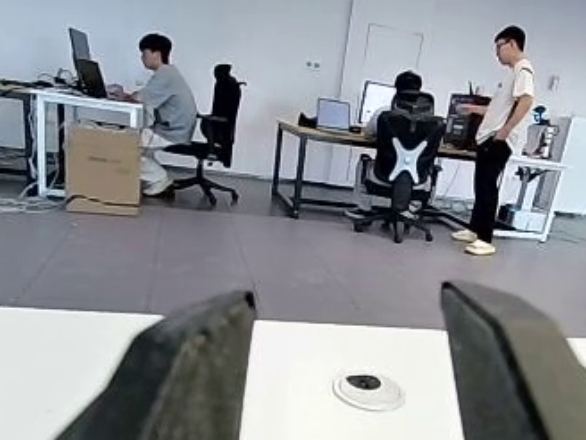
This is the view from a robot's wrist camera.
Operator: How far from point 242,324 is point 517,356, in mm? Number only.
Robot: 44
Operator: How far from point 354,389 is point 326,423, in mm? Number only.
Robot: 59
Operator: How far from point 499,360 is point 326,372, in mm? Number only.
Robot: 409
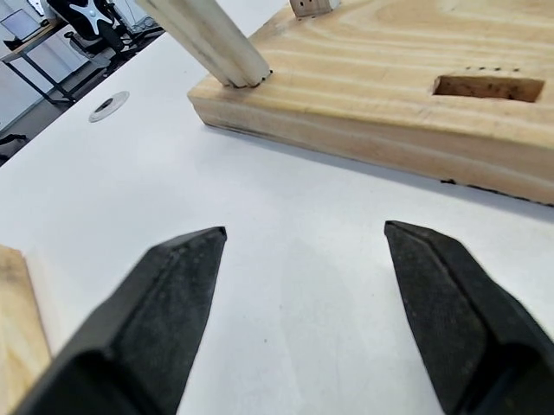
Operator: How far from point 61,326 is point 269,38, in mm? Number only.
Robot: 248
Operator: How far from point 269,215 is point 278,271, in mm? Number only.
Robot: 34
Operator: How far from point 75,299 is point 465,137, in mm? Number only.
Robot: 218
